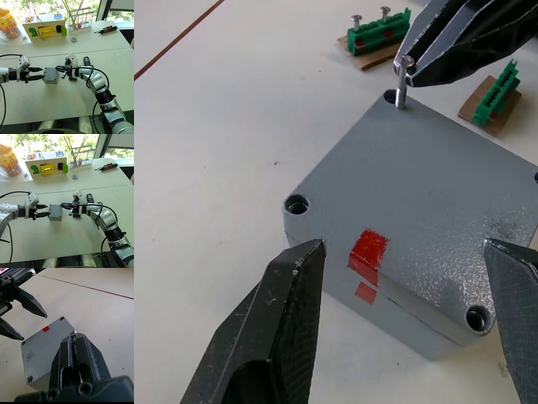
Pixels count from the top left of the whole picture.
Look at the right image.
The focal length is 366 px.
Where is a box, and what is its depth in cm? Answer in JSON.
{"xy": [397, 311], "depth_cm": 12.8}
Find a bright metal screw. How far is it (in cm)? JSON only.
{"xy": [402, 83], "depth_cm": 14.1}
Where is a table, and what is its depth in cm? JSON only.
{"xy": [175, 167], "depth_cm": 18.6}
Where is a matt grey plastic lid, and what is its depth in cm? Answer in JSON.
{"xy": [434, 209], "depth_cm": 12.4}
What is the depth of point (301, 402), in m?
0.07
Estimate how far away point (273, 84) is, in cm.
22.1
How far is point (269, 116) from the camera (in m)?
0.21
